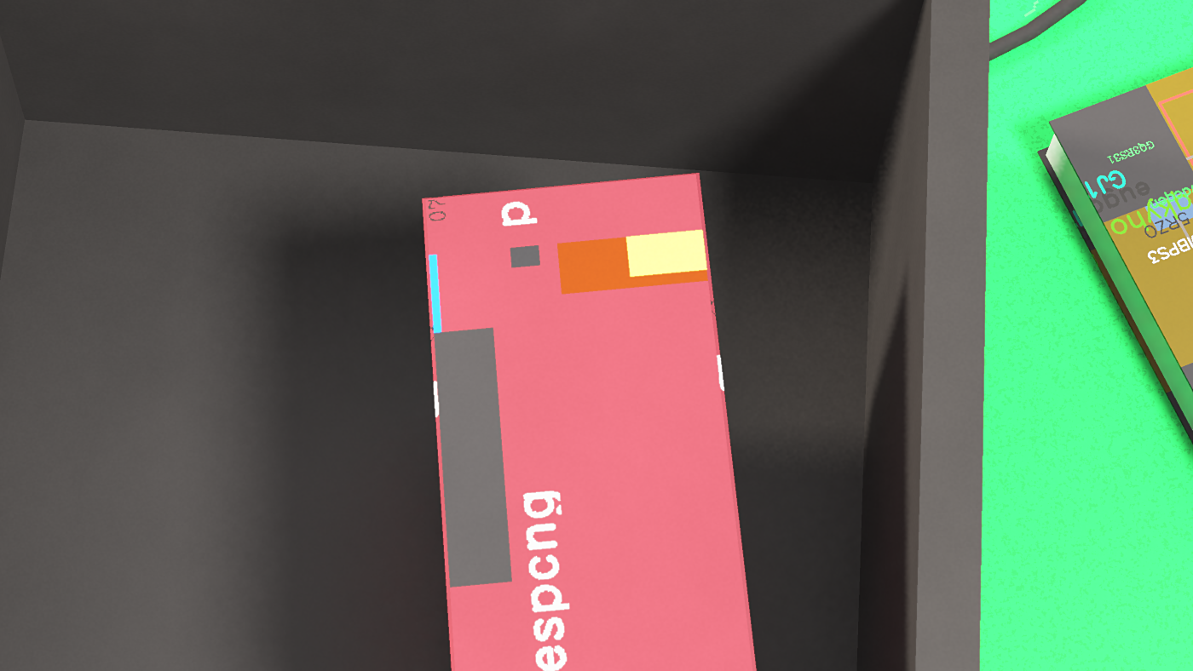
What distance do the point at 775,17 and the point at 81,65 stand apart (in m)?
0.19

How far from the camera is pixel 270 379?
0.81 metres

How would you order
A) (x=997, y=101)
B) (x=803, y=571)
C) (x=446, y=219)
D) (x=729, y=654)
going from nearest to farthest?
1. (x=729, y=654)
2. (x=446, y=219)
3. (x=803, y=571)
4. (x=997, y=101)

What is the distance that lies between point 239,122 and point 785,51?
0.16m

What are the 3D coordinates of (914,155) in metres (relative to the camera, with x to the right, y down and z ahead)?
(0.077, -0.043, 0.736)

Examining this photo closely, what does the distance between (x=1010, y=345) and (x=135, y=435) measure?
234mm

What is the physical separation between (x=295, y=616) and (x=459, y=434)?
0.398ft

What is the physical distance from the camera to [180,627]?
779 millimetres

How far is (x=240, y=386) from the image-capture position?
805 mm

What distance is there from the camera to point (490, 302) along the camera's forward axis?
0.70 m

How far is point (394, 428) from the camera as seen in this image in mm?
803

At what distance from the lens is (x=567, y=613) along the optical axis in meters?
0.66

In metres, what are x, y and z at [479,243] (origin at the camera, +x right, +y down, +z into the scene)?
(-0.027, -0.021, 0.705)

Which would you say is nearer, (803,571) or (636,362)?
(636,362)

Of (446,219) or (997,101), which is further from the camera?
(997,101)

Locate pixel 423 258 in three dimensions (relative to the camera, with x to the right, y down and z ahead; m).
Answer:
(-0.046, -0.021, 0.822)

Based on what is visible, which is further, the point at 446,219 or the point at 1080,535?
the point at 1080,535

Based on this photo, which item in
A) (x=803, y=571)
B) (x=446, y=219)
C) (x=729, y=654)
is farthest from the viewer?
(x=803, y=571)

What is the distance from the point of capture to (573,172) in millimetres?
834

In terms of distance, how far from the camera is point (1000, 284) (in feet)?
2.72

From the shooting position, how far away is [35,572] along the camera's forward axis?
0.78 meters

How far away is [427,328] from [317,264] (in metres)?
0.04

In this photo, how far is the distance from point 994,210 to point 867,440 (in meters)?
0.08
